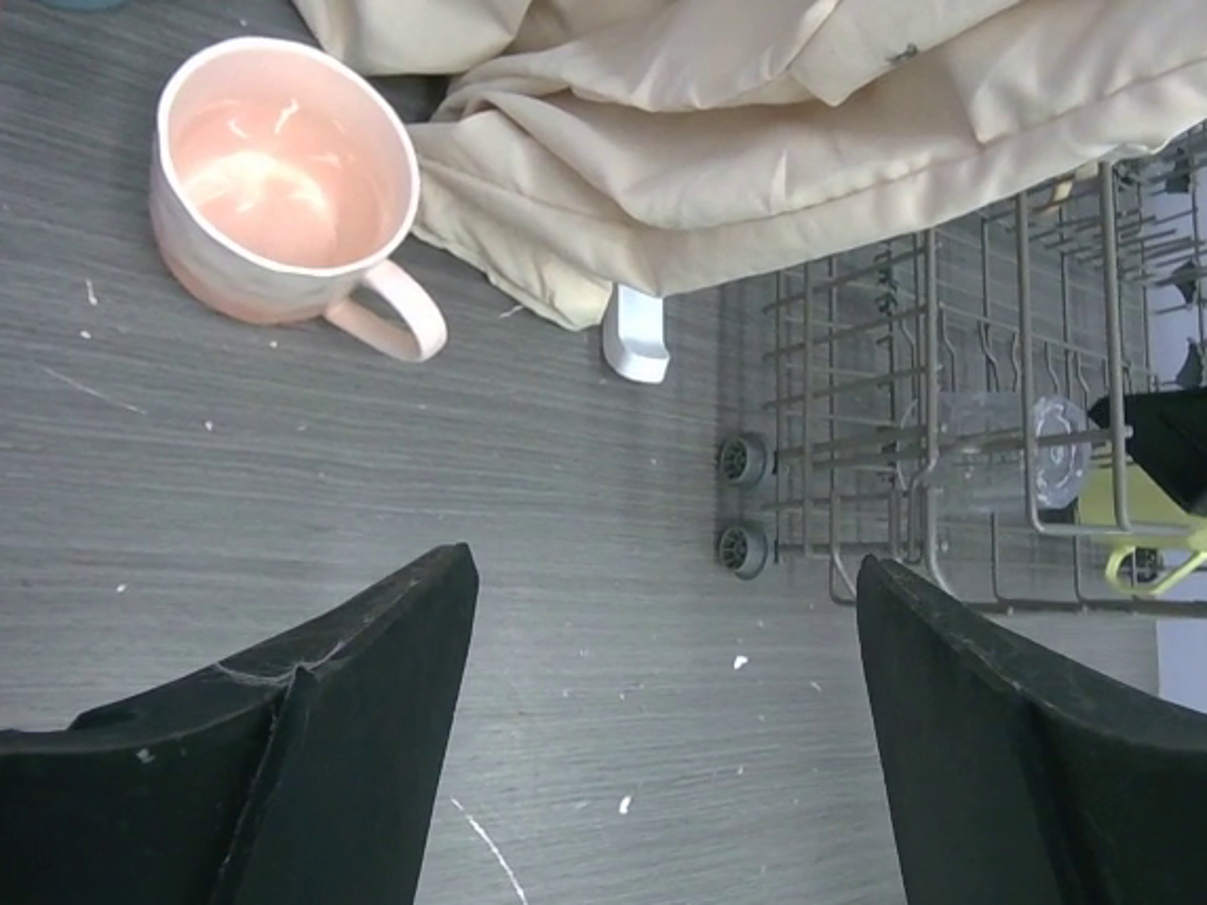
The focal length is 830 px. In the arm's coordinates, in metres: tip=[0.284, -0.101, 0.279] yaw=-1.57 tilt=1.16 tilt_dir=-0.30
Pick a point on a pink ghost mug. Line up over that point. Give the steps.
Pink ghost mug: at (283, 178)
Spot straight below the gripper: (330, 596)
Offset right in the picture ≈ -0.038 m
Offset up in the picture ≈ 0.183 m
Picture right, in the arm's axes = (cos(yaw), sin(yaw)) = (cos(-1.57), sin(-1.57)) = (0.001, -1.000)
Picture up, in the arm's axes = (-sin(yaw), cos(yaw)) = (1.000, 0.001)
Move = offset right × picture right + offset up × picture up = -0.038 × (0.001, -1.000) + 0.183 × (1.000, 0.001) = (0.183, 0.038) m
Target = tip + move = (0.284, -0.101) + (0.183, 0.038) = (0.467, -0.063) m
Length of the move = √(0.183² + 0.038²) = 0.187 m
Lined up before moving (within 0.02 m)? 0.187 ≥ 0.02, so no
